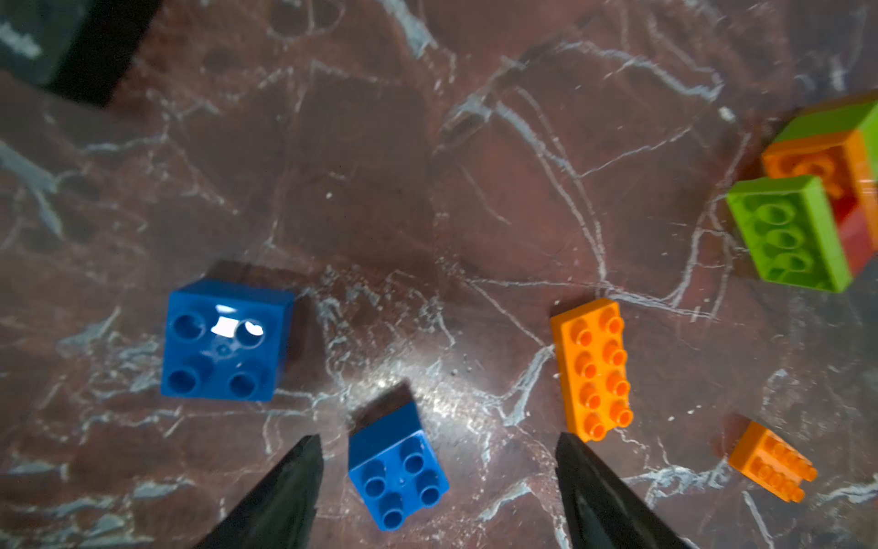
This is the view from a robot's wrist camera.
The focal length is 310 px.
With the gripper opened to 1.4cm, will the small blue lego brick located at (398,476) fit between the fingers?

no

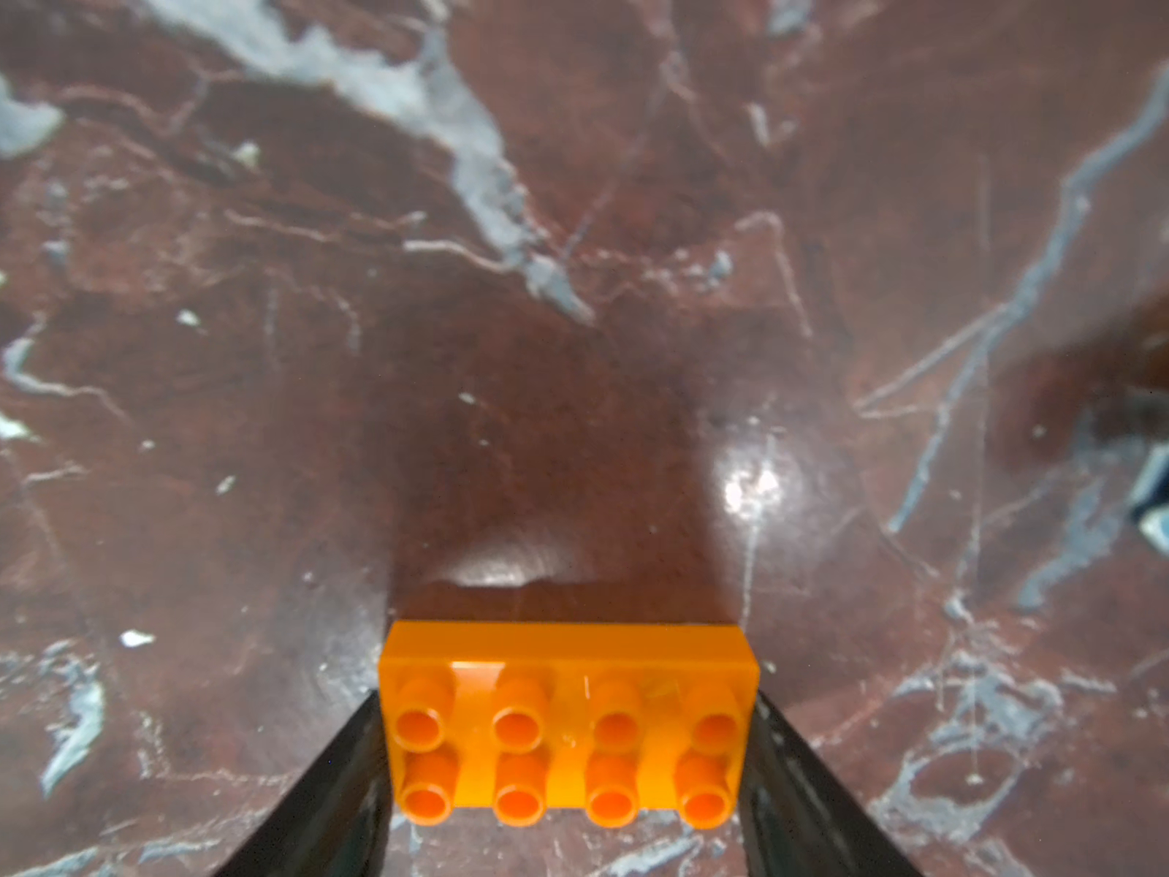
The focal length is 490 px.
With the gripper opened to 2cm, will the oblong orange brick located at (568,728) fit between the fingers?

no

